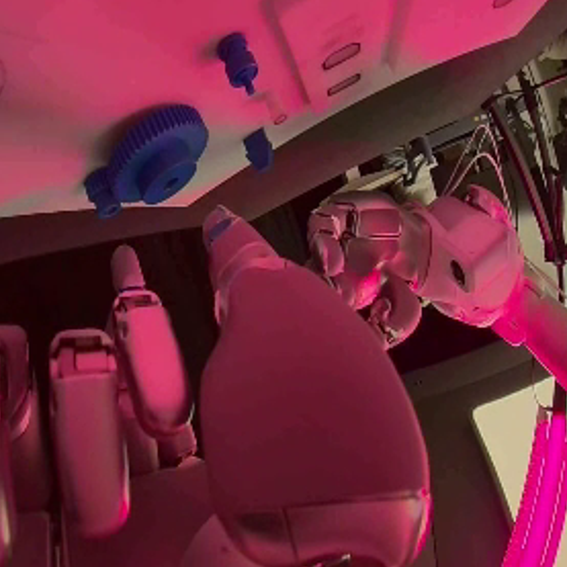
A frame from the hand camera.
Depth check: which is nearer the camera, the spot at pixel (314,146) or the gear located at (156,152)?
a: the gear located at (156,152)
b: the spot at pixel (314,146)
=> a
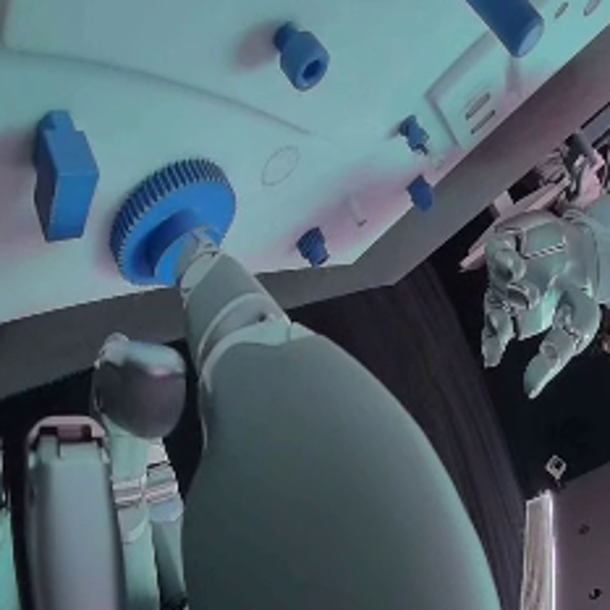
Depth check: which is nearer the camera, the spot at pixel (312,45) or the small blue block located at (69,168)?
a: the spot at pixel (312,45)
b: the small blue block located at (69,168)
=> b
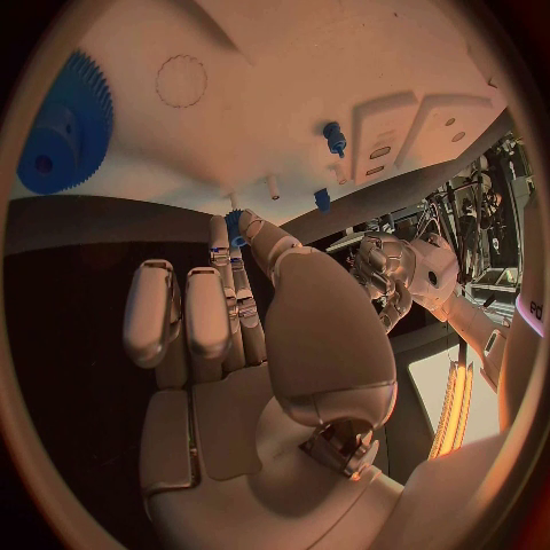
Depth check: which is nearer the camera, the spot at pixel (204,163) or the spot at pixel (287,217)?
a: the spot at pixel (204,163)
b: the spot at pixel (287,217)
=> a
